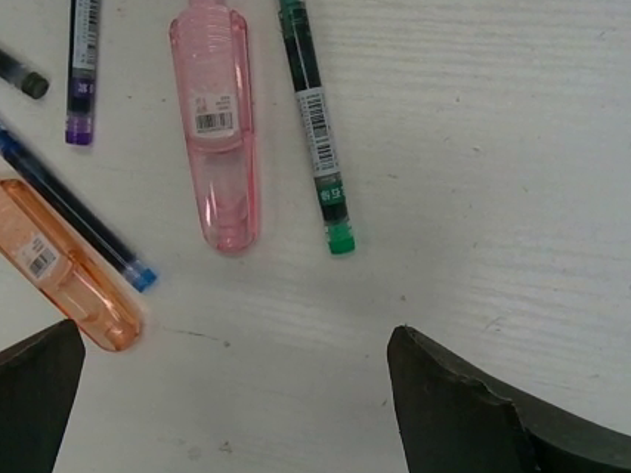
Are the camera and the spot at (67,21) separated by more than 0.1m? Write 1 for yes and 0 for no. 1
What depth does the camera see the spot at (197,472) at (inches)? 9.7in.
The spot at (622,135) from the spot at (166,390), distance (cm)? 19.5cm.
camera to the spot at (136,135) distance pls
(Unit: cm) 22.1cm.
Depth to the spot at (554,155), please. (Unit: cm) 20.3cm.
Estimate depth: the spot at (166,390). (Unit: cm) 24.0cm.
